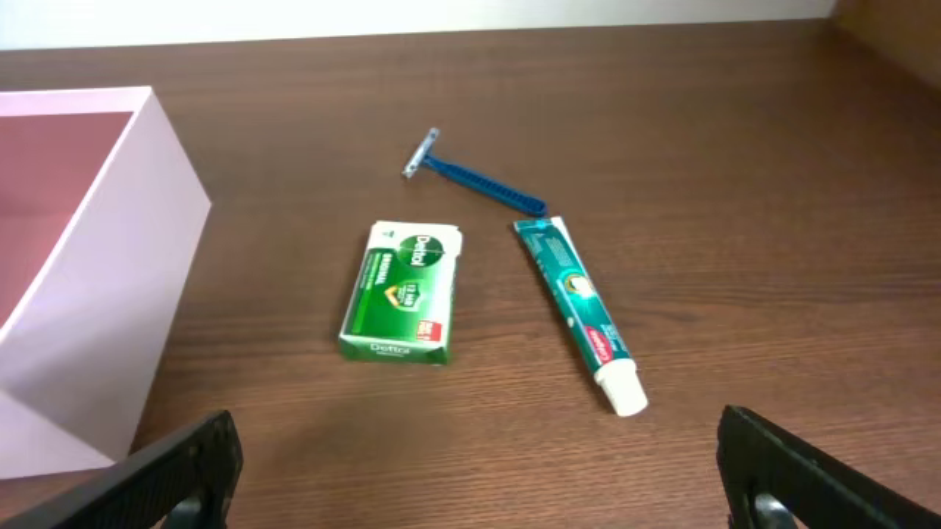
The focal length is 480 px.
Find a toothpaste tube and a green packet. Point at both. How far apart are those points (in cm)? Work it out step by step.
Toothpaste tube: pixel (544, 234), depth ≈ 32.1 cm
Green packet: pixel (397, 322), depth ≈ 25.4 cm
Offset across the image ≈ 10.3 cm
Depth offset = 32.1 - 25.4 = 6.7 cm
Distance = √(offset across the image² + depth offset²) = √(10.3² + 6.7²) = 12.3 cm
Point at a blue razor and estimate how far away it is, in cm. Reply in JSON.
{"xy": [524, 203], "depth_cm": 34.5}
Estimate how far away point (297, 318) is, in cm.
28.6
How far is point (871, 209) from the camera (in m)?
0.360
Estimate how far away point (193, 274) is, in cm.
30.8
